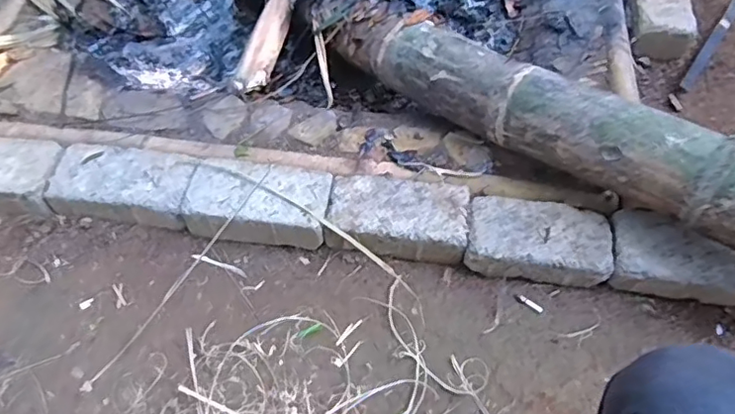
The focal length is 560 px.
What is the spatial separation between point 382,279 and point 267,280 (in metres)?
0.172

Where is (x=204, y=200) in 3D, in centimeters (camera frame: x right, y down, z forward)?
(-24.0, -0.9, 84.0)

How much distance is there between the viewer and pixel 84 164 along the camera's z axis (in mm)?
877

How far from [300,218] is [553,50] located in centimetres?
59.0

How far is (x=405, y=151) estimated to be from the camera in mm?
912

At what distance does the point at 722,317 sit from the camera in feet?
2.578

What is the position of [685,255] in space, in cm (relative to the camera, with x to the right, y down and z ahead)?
(45.3, 6.9, 78.1)

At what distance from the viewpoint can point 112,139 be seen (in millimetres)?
930

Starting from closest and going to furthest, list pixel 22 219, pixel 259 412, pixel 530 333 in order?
pixel 259 412 → pixel 530 333 → pixel 22 219

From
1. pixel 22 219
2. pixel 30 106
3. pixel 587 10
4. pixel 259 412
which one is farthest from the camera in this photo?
pixel 587 10

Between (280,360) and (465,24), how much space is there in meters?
0.772

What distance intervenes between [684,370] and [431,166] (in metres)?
0.592

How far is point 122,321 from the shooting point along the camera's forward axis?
0.816 meters

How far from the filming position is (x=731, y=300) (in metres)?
0.776

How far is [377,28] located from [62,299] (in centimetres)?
63.7

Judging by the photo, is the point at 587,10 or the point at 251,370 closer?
the point at 251,370

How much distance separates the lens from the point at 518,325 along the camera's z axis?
2.611 feet

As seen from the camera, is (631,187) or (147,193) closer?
(631,187)

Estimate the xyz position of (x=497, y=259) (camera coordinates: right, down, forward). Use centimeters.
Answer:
(18.4, 7.5, 78.6)

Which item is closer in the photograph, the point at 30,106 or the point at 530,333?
the point at 530,333

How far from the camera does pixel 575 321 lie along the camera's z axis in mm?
790

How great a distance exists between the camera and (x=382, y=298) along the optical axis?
82.5 cm

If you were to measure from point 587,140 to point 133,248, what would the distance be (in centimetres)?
68.3
